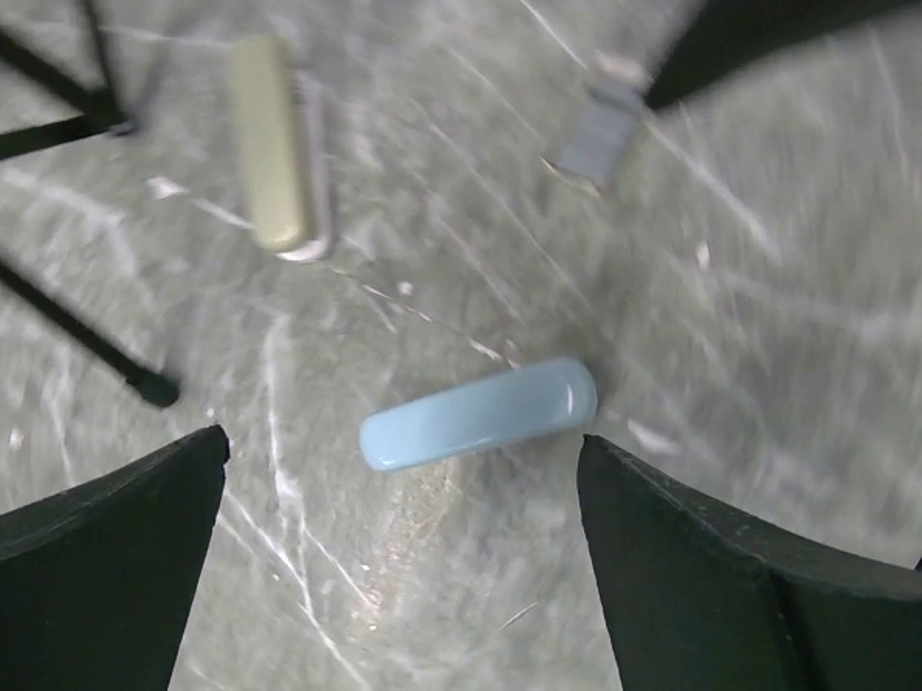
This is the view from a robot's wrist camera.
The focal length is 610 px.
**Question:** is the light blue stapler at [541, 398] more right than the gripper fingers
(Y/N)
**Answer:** Y

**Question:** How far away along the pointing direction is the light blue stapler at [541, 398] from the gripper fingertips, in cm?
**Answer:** The light blue stapler at [541, 398]: 6.6 cm.

